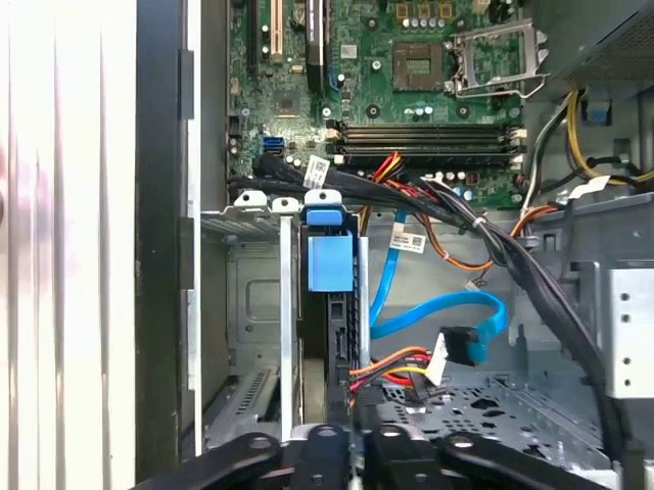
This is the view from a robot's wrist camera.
Camera distance of the spot at pixel (522,309) in m? A rough figure will do.
0.29m.
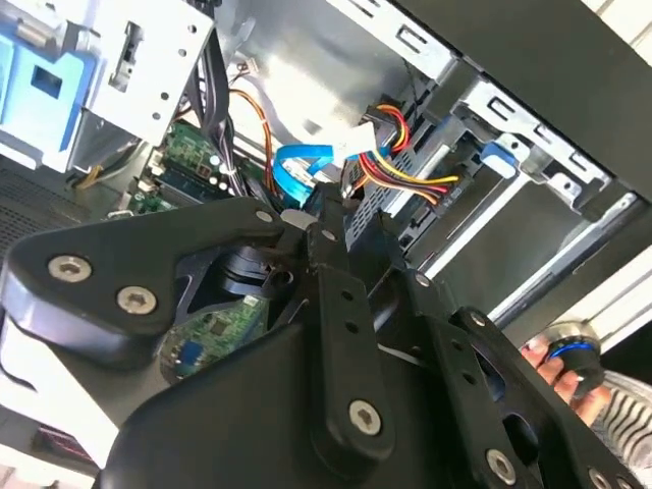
Camera distance of the spot at pixel (31,98) in m? A rough figure will do.
0.16m.
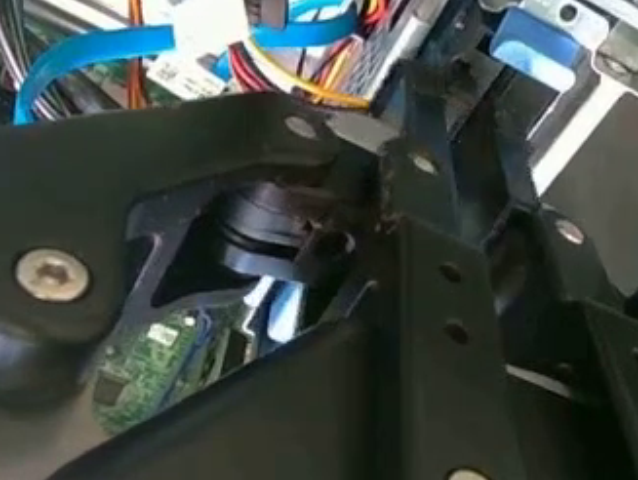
Camera distance of the spot at pixel (463,125) in m? A rough figure will do.
0.15m.
